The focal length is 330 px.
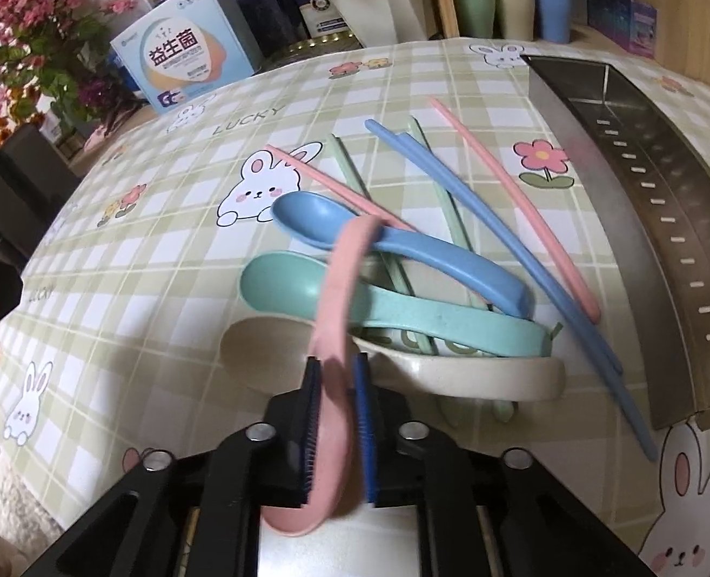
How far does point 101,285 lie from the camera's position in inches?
9.40

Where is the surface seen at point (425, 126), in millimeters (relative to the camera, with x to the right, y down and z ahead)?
(56, -125, 234)

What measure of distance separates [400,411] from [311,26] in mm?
778

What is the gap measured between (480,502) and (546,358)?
72mm

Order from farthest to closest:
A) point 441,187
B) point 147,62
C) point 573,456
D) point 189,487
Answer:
1. point 147,62
2. point 441,187
3. point 573,456
4. point 189,487

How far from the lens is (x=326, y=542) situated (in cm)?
10.4

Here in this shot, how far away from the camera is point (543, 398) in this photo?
0.112 metres

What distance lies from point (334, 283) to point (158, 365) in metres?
0.126

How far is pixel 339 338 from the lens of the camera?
0.410 ft

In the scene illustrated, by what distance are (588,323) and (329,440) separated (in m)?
0.120

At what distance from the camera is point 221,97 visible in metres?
0.420

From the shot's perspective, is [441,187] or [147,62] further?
[147,62]

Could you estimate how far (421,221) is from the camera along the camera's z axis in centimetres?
18.2

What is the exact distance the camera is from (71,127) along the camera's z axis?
0.770 meters

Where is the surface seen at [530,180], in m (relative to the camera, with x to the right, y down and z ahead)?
(0.110, -0.066, 0.179)

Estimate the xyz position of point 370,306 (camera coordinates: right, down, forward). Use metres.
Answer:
(0.007, 0.007, 0.141)

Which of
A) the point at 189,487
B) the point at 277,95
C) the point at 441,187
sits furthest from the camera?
the point at 277,95

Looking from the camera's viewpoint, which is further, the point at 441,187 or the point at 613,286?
the point at 441,187

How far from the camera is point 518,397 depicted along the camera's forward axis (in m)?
0.113

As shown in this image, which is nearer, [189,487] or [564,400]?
[189,487]

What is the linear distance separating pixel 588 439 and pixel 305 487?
0.371 ft

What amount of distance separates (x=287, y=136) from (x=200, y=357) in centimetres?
20.8

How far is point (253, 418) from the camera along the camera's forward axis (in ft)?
0.467
